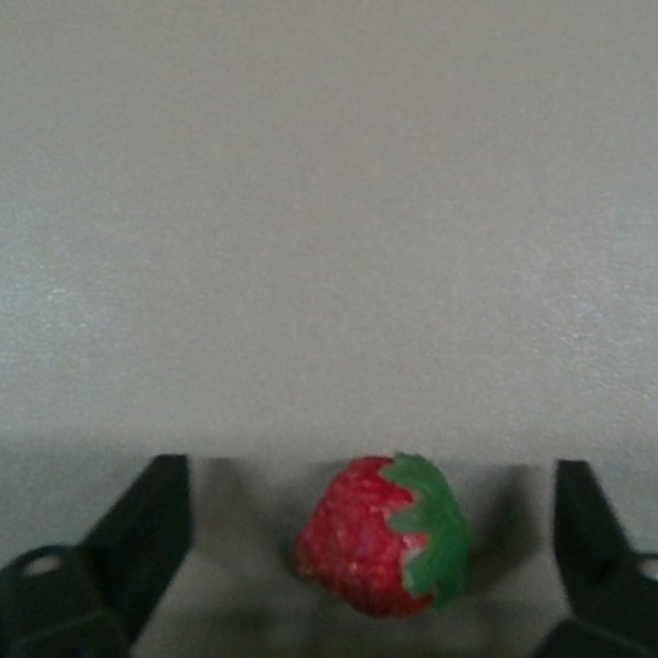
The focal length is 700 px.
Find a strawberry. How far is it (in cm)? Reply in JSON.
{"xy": [380, 544], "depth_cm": 12.7}
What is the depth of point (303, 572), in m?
0.139
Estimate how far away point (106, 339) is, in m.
0.159
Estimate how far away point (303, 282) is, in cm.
16.6
